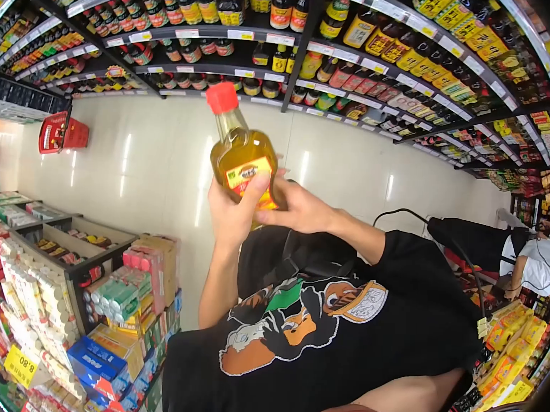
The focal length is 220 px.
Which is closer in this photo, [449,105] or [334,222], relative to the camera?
[334,222]

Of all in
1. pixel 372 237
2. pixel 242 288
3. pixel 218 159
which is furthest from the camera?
pixel 242 288

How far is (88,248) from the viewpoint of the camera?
90.5 cm

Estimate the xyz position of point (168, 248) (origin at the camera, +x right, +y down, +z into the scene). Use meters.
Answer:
(-0.610, 0.252, 1.136)

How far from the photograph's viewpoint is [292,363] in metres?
0.204

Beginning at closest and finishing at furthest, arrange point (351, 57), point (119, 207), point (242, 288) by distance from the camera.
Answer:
point (242, 288) → point (351, 57) → point (119, 207)

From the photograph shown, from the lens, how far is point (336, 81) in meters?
0.821

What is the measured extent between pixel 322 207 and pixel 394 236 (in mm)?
164

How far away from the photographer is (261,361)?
0.222m

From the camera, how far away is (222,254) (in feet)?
1.023

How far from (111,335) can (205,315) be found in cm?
86.5

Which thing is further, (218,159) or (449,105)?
(449,105)

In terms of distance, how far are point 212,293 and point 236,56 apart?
97.5 cm

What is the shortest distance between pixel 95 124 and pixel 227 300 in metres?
1.781

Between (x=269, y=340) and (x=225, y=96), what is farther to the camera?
(x=269, y=340)

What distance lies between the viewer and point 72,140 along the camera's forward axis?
99.2 cm

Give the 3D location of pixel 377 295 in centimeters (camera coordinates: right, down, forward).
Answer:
(13.9, 12.0, 25.3)

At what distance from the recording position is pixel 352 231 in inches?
13.90

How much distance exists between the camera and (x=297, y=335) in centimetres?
24.4

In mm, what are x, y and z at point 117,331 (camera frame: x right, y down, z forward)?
(-771, 641, 744)

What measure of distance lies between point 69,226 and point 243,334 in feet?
5.347

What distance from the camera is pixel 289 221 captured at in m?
0.325

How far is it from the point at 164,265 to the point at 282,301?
3.303 ft
